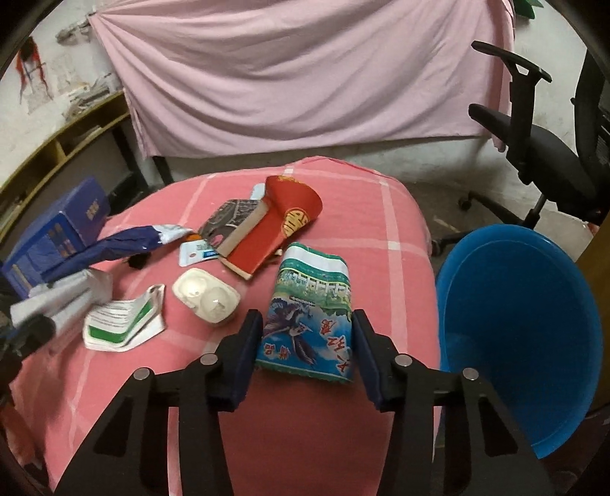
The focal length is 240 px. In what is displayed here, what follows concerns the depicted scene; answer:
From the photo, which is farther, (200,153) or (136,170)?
(136,170)

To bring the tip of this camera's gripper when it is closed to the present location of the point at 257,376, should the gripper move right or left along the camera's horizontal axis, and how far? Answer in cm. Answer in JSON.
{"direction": "left", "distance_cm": 2.4}

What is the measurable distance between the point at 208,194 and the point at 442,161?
3.393 ft

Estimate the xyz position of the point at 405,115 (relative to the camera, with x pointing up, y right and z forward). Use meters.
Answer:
(0.545, 0.404, 0.736)

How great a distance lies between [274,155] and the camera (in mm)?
1045

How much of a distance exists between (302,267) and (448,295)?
173mm

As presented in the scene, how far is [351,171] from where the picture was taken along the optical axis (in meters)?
0.251

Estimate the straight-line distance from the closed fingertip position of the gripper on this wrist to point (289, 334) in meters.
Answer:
0.043

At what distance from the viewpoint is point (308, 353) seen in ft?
0.277

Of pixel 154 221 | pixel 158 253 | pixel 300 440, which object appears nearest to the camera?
pixel 300 440

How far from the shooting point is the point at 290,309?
0.094m

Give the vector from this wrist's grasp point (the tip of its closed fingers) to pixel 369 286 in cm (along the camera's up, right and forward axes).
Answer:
(1.6, 4.2, 1.5)

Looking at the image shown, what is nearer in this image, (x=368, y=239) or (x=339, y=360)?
(x=339, y=360)

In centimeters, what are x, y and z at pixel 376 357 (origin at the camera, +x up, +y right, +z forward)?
(-3.6, 2.6, 7.4)

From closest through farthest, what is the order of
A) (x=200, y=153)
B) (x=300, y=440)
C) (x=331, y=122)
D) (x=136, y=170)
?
(x=300, y=440), (x=331, y=122), (x=200, y=153), (x=136, y=170)

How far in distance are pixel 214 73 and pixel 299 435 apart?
108.6 centimetres

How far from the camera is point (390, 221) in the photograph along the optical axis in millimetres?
190

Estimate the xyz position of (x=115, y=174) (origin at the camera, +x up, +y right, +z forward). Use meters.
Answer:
(0.512, -1.199, 1.077)

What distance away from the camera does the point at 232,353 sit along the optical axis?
78 millimetres

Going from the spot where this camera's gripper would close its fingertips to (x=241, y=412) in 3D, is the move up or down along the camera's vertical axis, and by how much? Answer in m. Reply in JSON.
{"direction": "down", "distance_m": 0.041}

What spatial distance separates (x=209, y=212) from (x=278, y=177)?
100 mm

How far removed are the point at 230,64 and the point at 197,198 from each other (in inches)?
32.01

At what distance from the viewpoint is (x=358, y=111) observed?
76.7 centimetres

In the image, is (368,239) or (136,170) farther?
(136,170)

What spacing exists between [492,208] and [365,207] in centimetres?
84.6

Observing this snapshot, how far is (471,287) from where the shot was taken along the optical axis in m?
0.245

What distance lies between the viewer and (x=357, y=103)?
0.743 m
